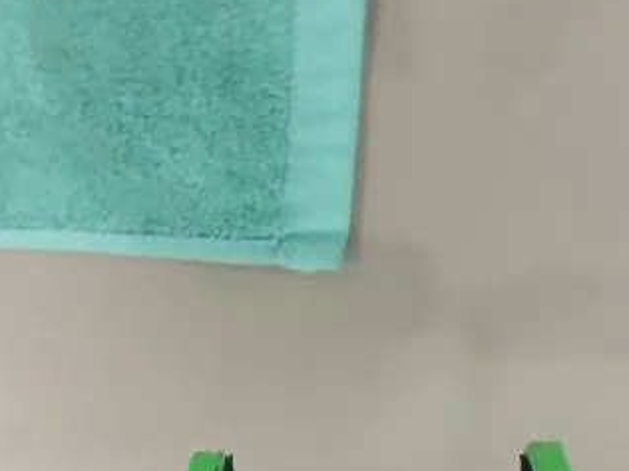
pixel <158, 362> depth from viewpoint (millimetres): 234
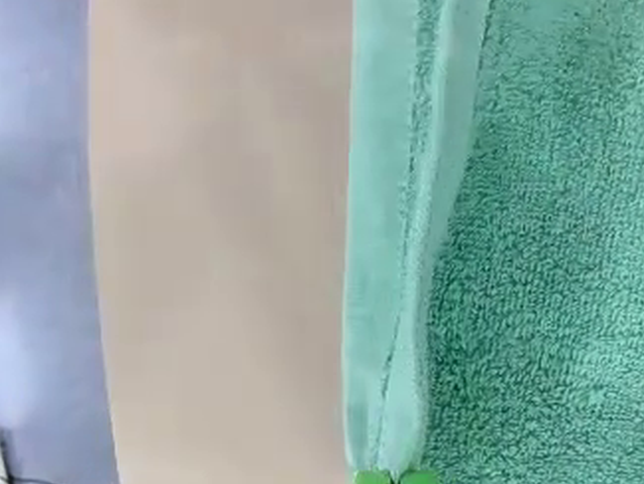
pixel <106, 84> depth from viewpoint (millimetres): 218
